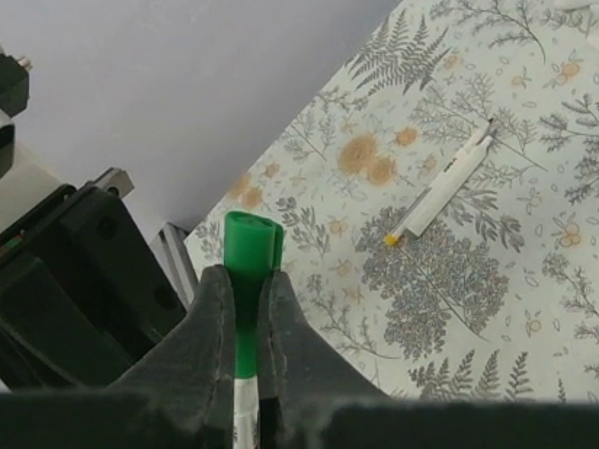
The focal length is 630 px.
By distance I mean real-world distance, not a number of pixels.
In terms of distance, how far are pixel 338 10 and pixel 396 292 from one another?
352 mm

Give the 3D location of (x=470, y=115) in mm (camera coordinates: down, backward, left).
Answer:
(-94, -549, -145)

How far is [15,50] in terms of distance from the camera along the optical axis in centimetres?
59.9

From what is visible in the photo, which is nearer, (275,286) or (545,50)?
(275,286)

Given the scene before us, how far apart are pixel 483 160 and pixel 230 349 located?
1.508 ft

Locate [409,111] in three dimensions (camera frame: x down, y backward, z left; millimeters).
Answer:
(-107, -599, -102)

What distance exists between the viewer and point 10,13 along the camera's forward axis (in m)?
0.578

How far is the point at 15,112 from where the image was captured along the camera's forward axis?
193mm

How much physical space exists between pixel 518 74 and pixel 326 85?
0.745 feet

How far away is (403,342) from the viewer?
0.500 m

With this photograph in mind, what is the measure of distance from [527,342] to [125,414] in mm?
439

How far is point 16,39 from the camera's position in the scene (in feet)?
1.950

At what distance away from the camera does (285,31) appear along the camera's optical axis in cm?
69.9

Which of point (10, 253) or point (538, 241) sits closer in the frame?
point (10, 253)

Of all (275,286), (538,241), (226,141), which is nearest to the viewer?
(275,286)

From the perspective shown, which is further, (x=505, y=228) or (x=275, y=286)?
(x=505, y=228)

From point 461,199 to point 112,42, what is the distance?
0.381 m

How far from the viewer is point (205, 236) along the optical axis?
731 mm

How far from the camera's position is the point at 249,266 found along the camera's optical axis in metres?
0.138

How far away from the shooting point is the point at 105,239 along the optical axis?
0.698 feet

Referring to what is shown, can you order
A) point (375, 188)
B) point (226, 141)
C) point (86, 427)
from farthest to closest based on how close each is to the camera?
point (226, 141)
point (375, 188)
point (86, 427)

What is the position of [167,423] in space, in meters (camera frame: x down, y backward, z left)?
(0.013, -0.041, 0.009)

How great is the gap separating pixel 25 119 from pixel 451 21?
446 millimetres
